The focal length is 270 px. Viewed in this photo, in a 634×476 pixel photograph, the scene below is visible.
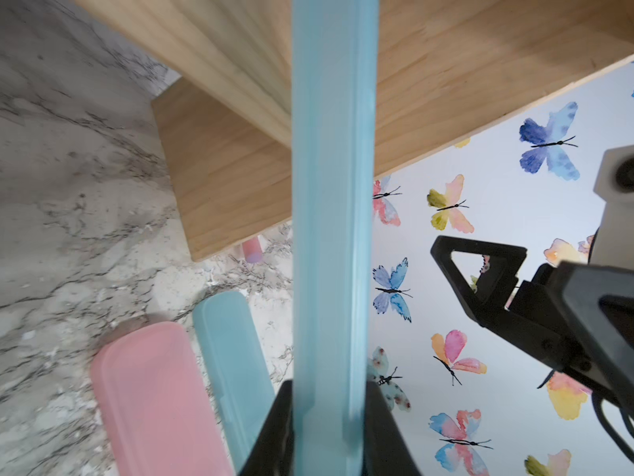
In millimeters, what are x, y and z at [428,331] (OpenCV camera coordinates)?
(262, 207, 615)

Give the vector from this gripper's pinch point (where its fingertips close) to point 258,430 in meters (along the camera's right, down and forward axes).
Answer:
(-0.070, 0.155, 0.211)

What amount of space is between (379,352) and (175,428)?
0.518m

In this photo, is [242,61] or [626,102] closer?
[242,61]

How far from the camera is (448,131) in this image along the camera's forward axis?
0.219 metres

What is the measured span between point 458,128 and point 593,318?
17.4cm

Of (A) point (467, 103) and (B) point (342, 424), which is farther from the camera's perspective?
(A) point (467, 103)

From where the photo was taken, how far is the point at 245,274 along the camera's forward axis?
1.322 feet

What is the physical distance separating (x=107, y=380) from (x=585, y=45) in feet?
1.350

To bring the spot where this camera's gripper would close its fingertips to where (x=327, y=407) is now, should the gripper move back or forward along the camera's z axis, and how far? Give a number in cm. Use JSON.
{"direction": "back", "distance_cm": 2.6}

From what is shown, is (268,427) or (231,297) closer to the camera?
(268,427)

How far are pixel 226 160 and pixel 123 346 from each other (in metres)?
0.175

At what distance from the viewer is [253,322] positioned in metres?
0.383

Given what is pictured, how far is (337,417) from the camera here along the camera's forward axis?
0.222ft

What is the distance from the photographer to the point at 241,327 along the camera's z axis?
0.335m

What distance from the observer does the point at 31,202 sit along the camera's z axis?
8.15 inches

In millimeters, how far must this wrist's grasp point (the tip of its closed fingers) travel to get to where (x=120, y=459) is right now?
203

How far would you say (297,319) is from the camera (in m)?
0.069

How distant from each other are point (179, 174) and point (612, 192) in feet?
1.178

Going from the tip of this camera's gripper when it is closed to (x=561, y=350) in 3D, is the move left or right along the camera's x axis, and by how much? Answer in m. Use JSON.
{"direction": "right", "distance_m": 0.141}

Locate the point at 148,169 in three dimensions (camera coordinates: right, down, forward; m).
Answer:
(-0.191, -0.072, 0.311)

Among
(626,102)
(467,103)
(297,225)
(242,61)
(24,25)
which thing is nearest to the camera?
(297,225)

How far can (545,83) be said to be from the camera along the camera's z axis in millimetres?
193

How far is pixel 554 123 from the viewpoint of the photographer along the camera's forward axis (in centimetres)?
51.7

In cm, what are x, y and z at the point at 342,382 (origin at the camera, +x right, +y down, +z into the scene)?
(0.7, 3.4, 6.7)

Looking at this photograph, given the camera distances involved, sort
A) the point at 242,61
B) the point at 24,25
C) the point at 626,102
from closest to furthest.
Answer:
1. the point at 242,61
2. the point at 24,25
3. the point at 626,102

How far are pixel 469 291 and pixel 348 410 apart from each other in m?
0.150
